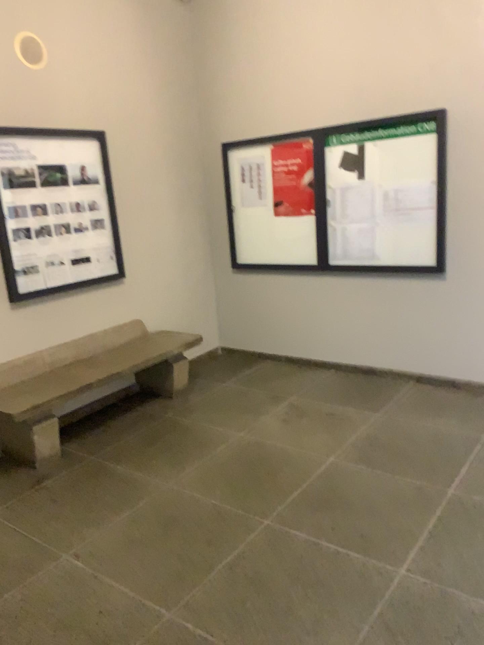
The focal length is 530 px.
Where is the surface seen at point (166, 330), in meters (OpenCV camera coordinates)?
(-0.67, 0.13, 4.79)

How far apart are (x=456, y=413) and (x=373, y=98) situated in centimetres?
233

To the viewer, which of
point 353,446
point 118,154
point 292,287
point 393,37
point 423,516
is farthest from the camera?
point 292,287

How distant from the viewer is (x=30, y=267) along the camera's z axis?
3666mm

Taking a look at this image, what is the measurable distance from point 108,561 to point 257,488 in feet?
2.83

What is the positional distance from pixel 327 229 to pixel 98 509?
2736 mm

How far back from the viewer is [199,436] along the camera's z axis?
11.9 ft

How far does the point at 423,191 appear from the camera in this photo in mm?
3850

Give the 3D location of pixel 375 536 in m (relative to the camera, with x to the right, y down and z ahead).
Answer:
(0.62, 1.01, 2.44)

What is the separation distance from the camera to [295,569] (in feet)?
7.48

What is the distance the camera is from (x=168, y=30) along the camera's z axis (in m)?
4.55

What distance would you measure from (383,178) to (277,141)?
1.00 metres

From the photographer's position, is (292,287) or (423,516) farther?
(292,287)

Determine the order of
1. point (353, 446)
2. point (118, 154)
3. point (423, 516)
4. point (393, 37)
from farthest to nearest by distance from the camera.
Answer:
point (118, 154)
point (393, 37)
point (353, 446)
point (423, 516)

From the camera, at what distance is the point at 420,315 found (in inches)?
161

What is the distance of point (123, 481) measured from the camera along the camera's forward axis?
122 inches

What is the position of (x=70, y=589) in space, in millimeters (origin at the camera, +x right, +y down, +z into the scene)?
(-724, 1167, 2271)

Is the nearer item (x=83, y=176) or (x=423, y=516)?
(x=423, y=516)

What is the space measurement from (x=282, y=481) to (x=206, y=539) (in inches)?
23.7

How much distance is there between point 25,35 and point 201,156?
1789mm

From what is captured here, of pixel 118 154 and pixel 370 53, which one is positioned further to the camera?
pixel 118 154

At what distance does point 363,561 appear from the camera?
2.29m

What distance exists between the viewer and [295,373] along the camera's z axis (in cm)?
462
